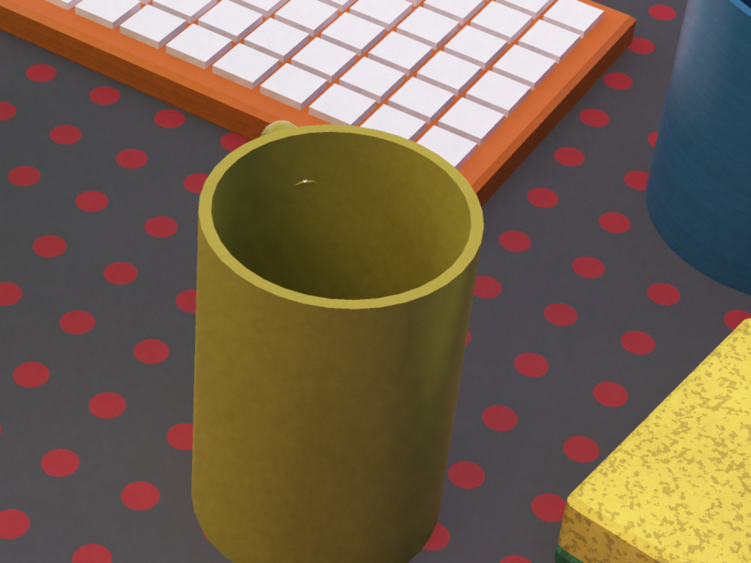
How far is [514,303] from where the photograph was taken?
587 millimetres

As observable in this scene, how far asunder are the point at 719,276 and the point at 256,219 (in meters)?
0.178

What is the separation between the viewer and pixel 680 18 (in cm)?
71.2

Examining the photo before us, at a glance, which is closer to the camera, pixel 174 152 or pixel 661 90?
pixel 174 152

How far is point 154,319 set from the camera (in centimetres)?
56.9

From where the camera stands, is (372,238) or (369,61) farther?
(369,61)

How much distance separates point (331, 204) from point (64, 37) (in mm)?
195

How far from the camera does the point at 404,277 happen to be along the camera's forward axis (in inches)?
19.84

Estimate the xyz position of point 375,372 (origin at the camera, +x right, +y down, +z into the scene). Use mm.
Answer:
(0, 21, 447)

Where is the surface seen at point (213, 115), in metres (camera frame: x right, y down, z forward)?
(-0.054, -0.055, 0.637)

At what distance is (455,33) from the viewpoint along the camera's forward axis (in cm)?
66.8

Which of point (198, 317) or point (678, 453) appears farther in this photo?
point (678, 453)

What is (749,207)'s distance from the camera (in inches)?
22.80

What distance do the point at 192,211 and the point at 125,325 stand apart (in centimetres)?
5.7

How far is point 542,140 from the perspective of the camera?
646mm

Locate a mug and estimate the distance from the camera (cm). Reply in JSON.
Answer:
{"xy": [323, 375], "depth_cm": 44.6}

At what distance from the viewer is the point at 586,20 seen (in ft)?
2.216

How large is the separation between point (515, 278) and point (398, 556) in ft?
0.409
